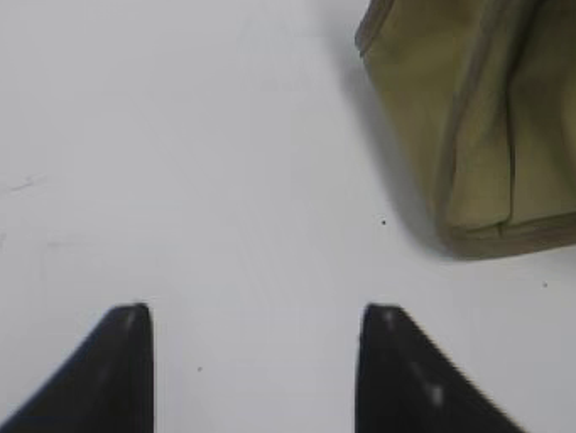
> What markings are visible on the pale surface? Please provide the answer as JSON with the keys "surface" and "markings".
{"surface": "pale", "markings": ["small dark specks", "faint scuffs"]}
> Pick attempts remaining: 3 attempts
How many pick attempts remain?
There are 3 attempts remaining.
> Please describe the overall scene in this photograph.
The photograph shows a mostly empty, pale surface with an olive-coloured item partly visible in the upper right corner. Two dark, blurred gripper fingers extend into view from the bottom edge, with open space between them.
> Measure how far the surface at [230, 315] and the bag located at [573, 54] are from each other.
20.1 centimeters
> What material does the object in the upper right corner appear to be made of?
It appears to be made of fabric.
